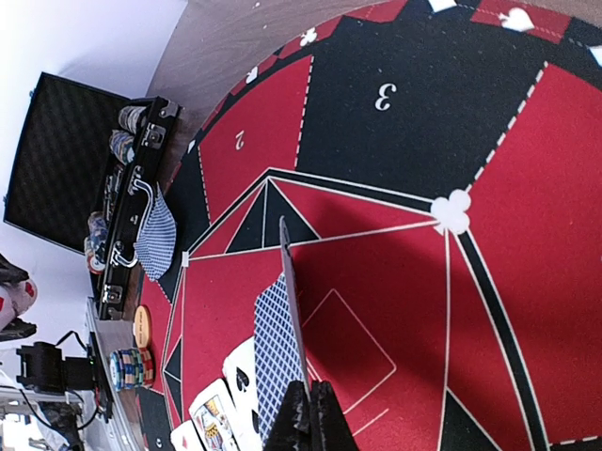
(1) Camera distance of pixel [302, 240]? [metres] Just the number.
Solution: 0.156
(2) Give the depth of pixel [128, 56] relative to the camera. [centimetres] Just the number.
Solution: 52.5
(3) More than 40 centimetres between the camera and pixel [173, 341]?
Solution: Nope
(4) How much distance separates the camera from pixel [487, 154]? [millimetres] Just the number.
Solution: 99
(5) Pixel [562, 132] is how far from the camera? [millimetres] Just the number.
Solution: 80
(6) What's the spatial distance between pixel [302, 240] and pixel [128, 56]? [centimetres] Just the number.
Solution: 62.3
